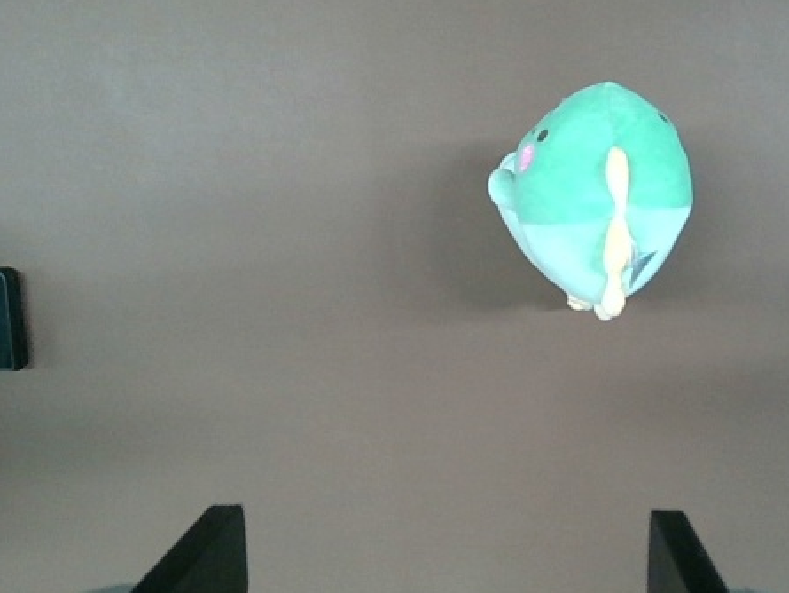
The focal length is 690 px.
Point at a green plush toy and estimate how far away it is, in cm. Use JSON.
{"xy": [591, 194], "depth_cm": 36.7}
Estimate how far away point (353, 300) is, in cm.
55.3
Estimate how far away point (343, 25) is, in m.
0.523
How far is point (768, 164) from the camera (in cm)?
53.5
